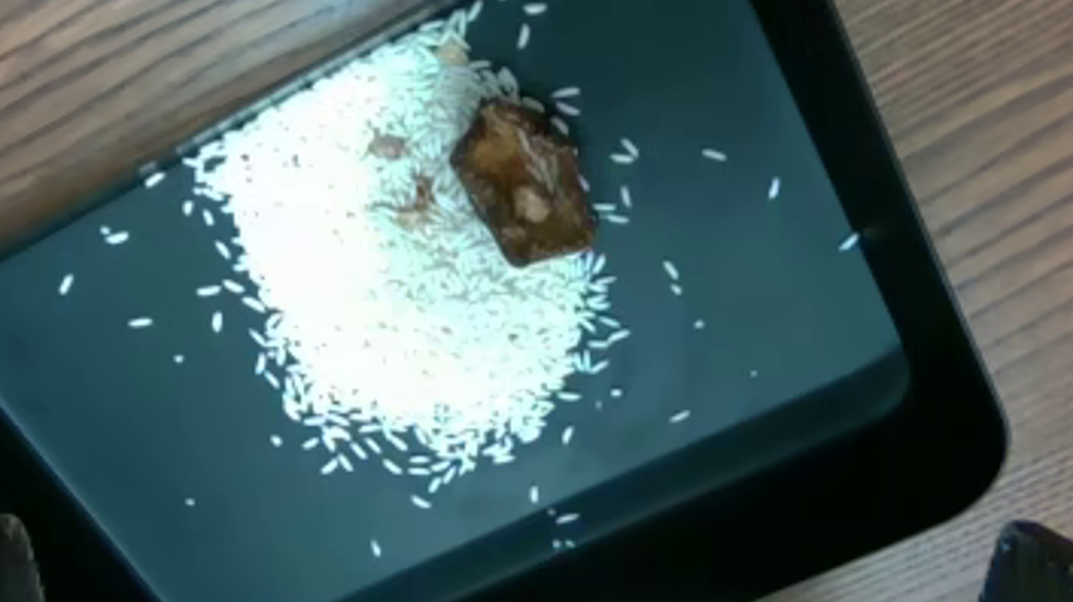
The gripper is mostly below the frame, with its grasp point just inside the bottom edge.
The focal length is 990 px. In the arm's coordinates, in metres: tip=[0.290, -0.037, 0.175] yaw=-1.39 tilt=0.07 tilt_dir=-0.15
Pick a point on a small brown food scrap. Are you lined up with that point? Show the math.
Small brown food scrap: at (518, 168)
Where the gripper would land: (493, 118)
Error right in the picture ≈ 0.007 m
Error up in the picture ≈ -0.011 m
Picture right, in the arm's axes = (cos(yaw), sin(yaw)) = (cos(-1.39), sin(-1.39)) = (0.180, -0.984)
Picture up, in the arm's axes = (-sin(yaw), cos(yaw)) = (0.984, 0.180)
Move = error right × picture right + error up × picture up = 0.007 × (0.180, -0.984) + (-0.011) × (0.984, 0.180) = (-0.010, -0.009) m
Target = tip + move = (0.290, -0.037) + (-0.010, -0.009) = (0.280, -0.046) m
Length of the move = √((-0.010)² + (-0.009)²) = 0.013 m
Lined up (within 0.02 m)? 0.013 < 0.02, so yes
